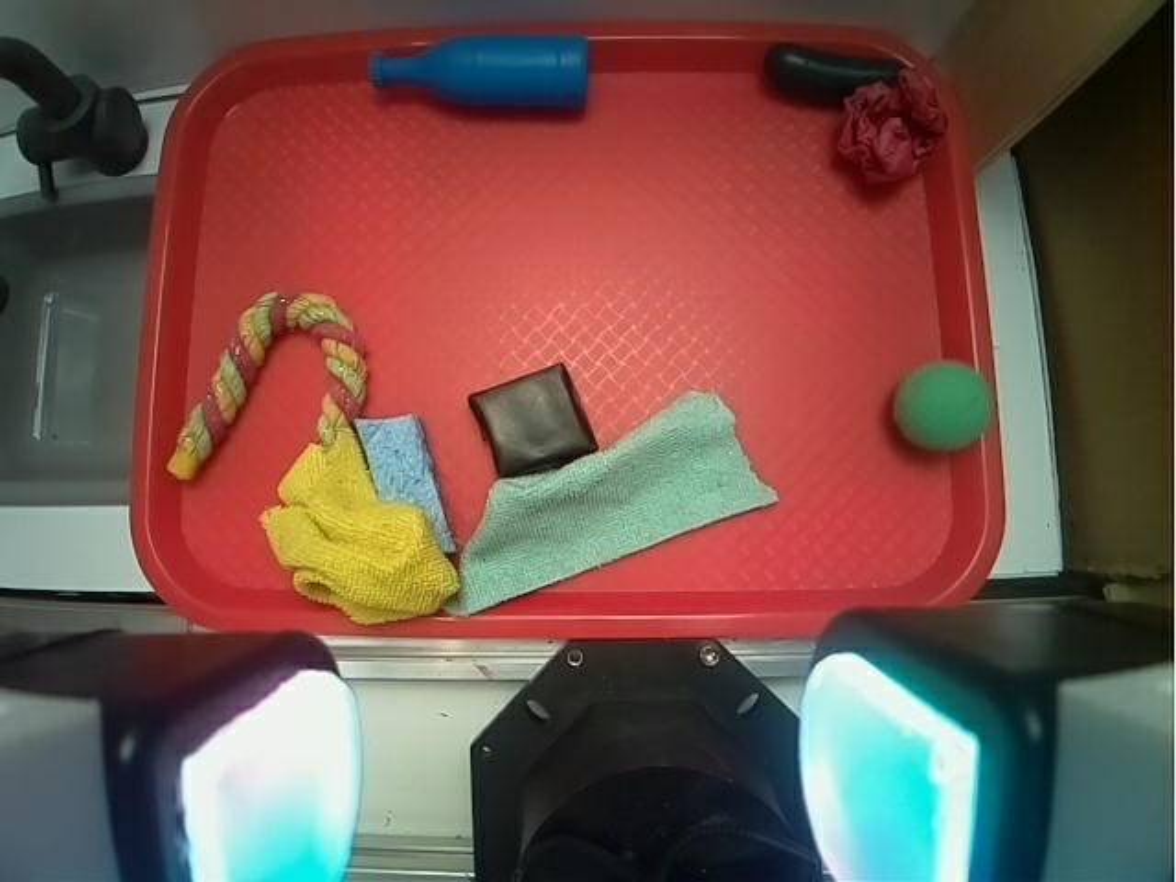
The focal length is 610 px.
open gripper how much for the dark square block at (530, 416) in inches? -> Around 2 inches.
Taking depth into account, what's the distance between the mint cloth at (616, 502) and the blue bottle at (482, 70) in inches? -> Around 9 inches.
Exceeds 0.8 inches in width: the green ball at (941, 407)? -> Yes.
